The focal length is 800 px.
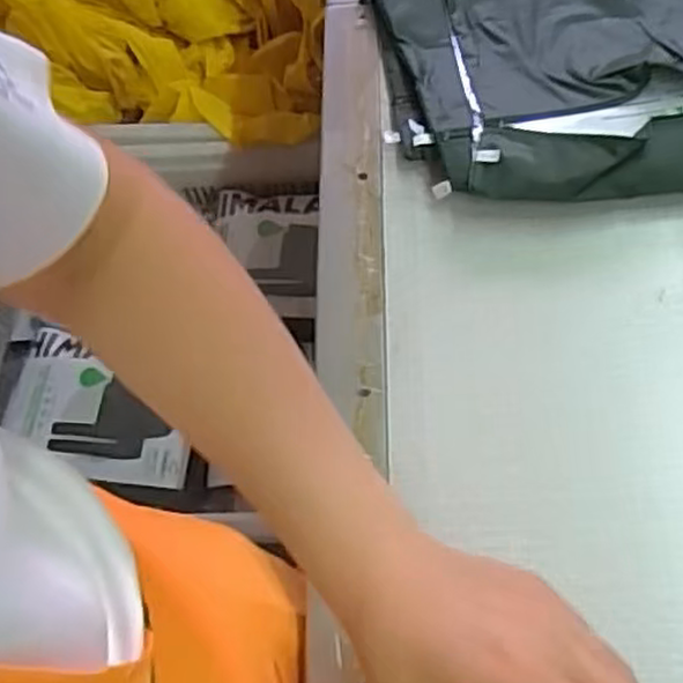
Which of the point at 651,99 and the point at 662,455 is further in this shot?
the point at 651,99

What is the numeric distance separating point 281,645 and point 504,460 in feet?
0.575

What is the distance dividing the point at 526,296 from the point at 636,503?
0.507ft

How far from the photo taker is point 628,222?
22.95 inches

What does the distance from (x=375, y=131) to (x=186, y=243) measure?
1.057 ft

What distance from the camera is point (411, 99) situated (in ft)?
2.088

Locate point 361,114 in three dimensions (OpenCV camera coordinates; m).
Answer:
(0.017, -0.191, 0.656)

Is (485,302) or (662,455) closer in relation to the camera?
(662,455)

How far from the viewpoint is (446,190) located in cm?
59.3

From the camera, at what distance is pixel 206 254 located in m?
0.361

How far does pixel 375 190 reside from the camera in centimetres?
61.9

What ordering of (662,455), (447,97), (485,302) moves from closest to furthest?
1. (662,455)
2. (485,302)
3. (447,97)

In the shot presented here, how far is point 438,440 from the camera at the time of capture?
535mm

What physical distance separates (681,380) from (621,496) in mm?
91

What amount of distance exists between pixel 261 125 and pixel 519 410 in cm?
80.3

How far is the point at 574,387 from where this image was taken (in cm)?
54.1

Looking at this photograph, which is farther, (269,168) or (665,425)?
(269,168)

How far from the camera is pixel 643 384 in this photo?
1.757 feet

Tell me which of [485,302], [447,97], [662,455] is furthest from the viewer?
[447,97]

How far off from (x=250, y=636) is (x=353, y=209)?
0.312 meters

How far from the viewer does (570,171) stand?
565 millimetres

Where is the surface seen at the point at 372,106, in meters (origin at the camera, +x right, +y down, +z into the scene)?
(0.026, -0.197, 0.651)

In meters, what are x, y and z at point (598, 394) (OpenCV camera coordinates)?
(0.172, 0.034, 0.537)
